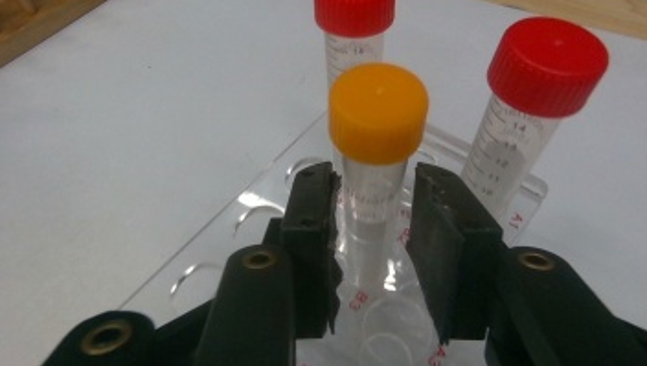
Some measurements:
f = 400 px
Guess how far the spot at (98,230) is from the lens. I need it in centimeters. Tell me briefly. Looks like 20.6 cm.
I'm trying to figure out if the spot at (609,227) or the spot at (614,363) is closer to the camera. Which? Tell me briefly. The spot at (614,363) is closest.
Depth of the spot at (381,236) from the viewer (centimeters)? Tell me briefly. 9.1 cm.
Please identify which of the spot at (24,319) and the spot at (646,65) is nearest the camera. Tell me briefly. The spot at (24,319) is nearer the lens.
How far is the spot at (37,210) from me, looking through this camera (centimeters)? Tell me briefly. The depth is 21.5 cm.
